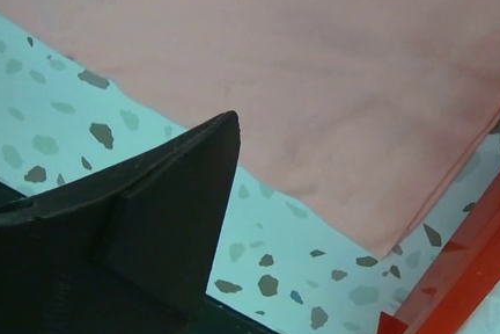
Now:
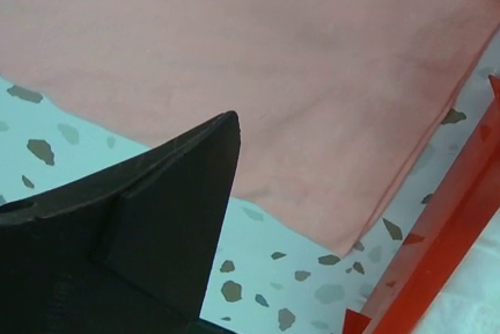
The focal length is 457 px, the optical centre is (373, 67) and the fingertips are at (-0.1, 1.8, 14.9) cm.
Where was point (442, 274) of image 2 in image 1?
[490, 277]
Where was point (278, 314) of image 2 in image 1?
[311, 312]
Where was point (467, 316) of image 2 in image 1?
out of view
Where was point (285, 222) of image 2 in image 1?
[328, 220]
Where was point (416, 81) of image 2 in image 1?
[467, 91]
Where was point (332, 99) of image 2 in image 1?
[385, 102]
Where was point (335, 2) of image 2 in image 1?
[396, 10]
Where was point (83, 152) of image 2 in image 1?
[141, 138]
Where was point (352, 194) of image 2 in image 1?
[396, 197]
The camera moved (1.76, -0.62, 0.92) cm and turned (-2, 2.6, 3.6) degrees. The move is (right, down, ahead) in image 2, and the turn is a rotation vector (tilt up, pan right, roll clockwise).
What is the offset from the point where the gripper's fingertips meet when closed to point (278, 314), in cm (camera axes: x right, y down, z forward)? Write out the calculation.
Same point in image 1: (311, 312)
Lens distortion: small
With the camera's turn undone = (311, 312) rotated by (2, -2.6, -3.6) degrees = (306, 297)
Parallax in x = 306 − 278 = 28 px
Pixels from centre = 306 − 373 = -67 px
Depth = (focal length × move right − pixels from centre × move ahead) / parallax = (457 × 1.76 − (-67) × 0.92) / 28 = (804.32 − (-61.64)) / 28 = 865.96 / 28 = 30.9 cm
Right of the camera ≈ -6.5 cm
Down from the camera ≈ 16.9 cm
Offset = (right, down, depth) − fingertips = (-6.5, 16.9, 30.9) − (-0.1, 1.8, 14.9) = (-6.4, 15.1, 16.0) cm
Between the fingers? no
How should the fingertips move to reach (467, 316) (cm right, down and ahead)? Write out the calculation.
Same point in image 1: out of view, so can't triangulate
Depth by eye ≈ 20.0 cm
Right of the camera = (x − centre x) × depth / focal length = (467 − 373) × 20.0 / 457 = 4.1 cm
Down from the camera = (y − centre y) × depth / focal length = (316 − 67) × 20.0 / 457 = 10.9 cm
Offset = (right, down, depth) − fingertips = (4.1, 10.9, 20.0) − (-0.1, 1.8, 14.9) = (4.2, 9.1, 5.1) cm
Between the fingers? no
